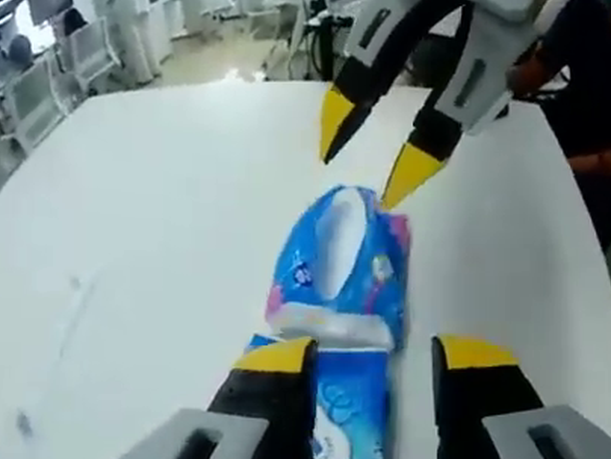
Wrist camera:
Query: Given the point at (513, 161) and the point at (393, 5), return the one closer to the camera.
(A) the point at (513, 161)
(B) the point at (393, 5)
Result: B
Query: From where the camera stands, is the point at (378, 150) or the point at (415, 91) closer?
(A) the point at (415, 91)
(B) the point at (378, 150)
Result: B
Query: What distance separates the point at (170, 184) from the point at (209, 385)?
(A) 446 millimeters
(B) 724 millimeters
(C) 170 millimeters
(D) 275 millimeters
Result: D
